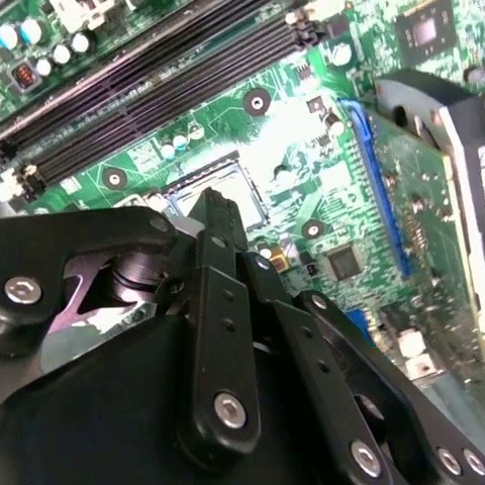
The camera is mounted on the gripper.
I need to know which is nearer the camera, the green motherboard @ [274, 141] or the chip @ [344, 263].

the green motherboard

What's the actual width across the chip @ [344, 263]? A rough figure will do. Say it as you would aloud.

fourteen millimetres

